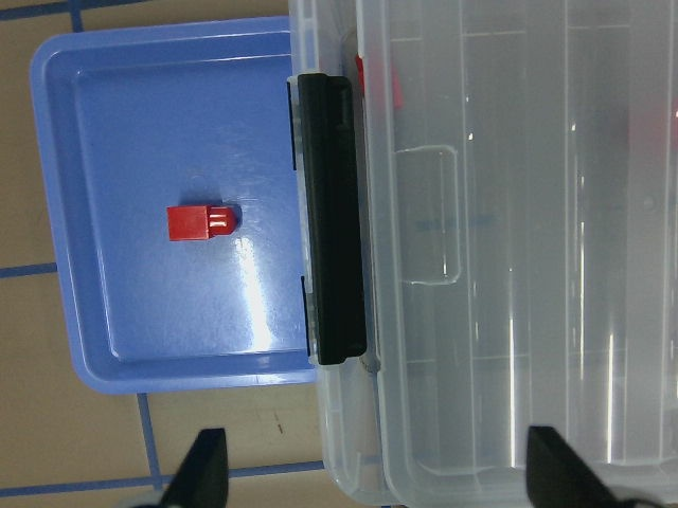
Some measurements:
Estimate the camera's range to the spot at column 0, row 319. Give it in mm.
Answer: approximately 498 mm
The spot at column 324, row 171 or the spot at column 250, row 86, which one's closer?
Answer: the spot at column 324, row 171
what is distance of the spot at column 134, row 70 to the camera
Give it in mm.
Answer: approximately 458 mm
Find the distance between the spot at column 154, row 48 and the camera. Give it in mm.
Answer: approximately 440 mm
